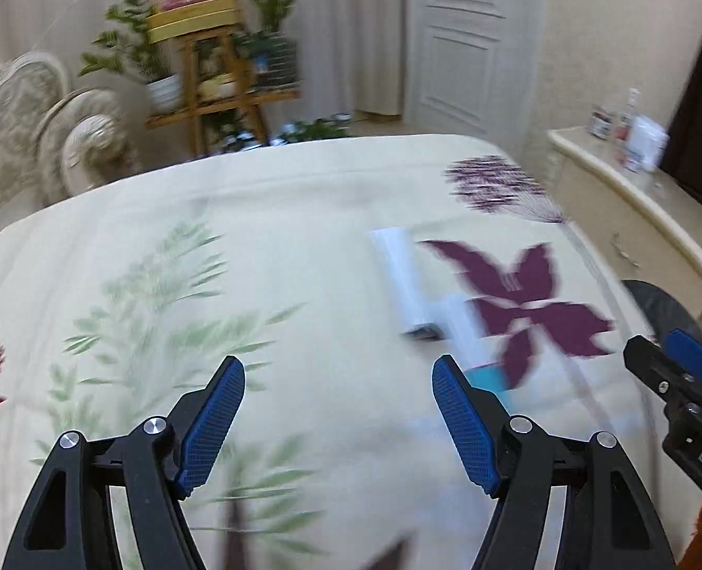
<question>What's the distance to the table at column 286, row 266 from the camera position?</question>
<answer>Approximately 20.8 cm.</answer>
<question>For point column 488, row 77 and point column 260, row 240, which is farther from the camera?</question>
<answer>Point column 488, row 77.</answer>
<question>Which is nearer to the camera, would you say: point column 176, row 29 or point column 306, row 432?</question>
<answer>Point column 306, row 432.</answer>
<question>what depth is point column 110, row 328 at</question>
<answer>Approximately 17.2 cm.</answer>
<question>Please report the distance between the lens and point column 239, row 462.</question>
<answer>Approximately 12.7 cm.</answer>
